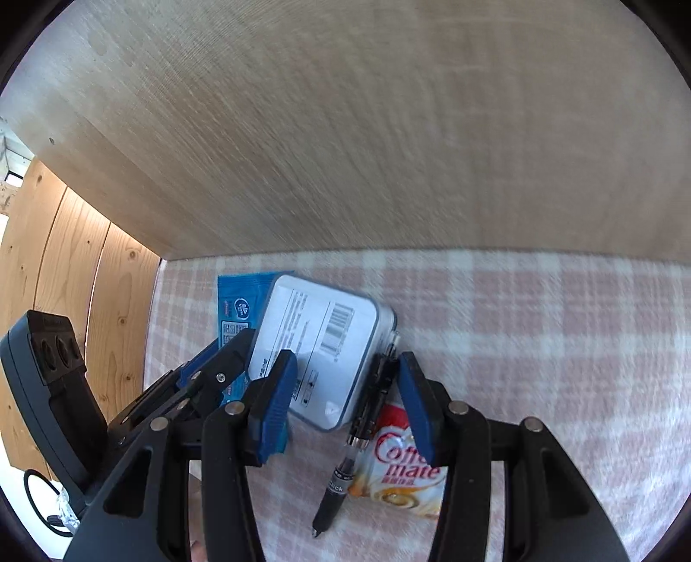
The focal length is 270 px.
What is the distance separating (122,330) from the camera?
0.828 ft

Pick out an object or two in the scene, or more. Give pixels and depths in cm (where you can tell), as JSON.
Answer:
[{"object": "tin", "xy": [320, 342], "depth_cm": 12.1}, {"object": "blue packet", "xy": [238, 303]}]

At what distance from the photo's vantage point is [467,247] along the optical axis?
0.405 feet

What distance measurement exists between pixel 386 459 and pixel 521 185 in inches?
5.44

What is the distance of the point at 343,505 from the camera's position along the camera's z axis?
0.392 feet

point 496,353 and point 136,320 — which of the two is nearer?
point 496,353

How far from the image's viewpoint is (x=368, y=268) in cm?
14.7

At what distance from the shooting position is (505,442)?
6.0cm

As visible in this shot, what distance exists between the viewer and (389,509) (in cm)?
10.7

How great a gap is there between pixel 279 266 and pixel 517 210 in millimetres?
150

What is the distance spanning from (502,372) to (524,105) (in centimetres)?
10.5

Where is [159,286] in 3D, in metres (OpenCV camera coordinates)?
(-0.241, -0.002, 0.284)

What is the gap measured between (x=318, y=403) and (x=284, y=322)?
0.144 ft

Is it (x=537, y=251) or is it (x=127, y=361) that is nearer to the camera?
(x=537, y=251)

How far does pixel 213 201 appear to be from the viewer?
132 mm

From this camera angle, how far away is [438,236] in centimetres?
12.1

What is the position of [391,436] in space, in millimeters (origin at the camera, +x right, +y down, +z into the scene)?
(23, 75, 119)

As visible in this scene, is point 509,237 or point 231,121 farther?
point 509,237
